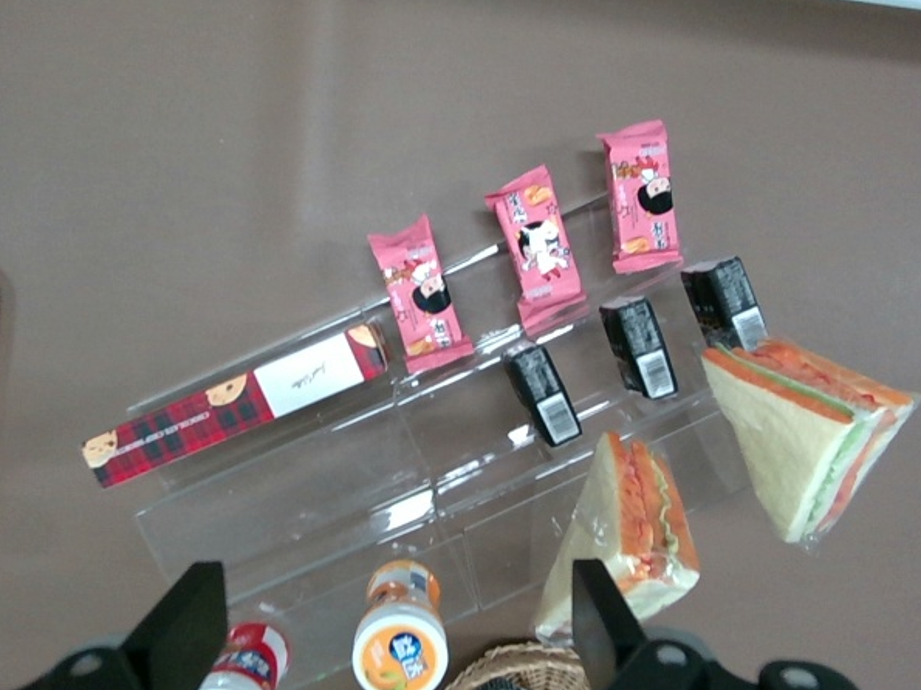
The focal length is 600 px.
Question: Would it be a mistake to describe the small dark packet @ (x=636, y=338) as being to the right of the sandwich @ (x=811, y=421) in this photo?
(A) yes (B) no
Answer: A

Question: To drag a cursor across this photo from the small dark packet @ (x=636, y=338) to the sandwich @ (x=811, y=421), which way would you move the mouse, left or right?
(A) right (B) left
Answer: A

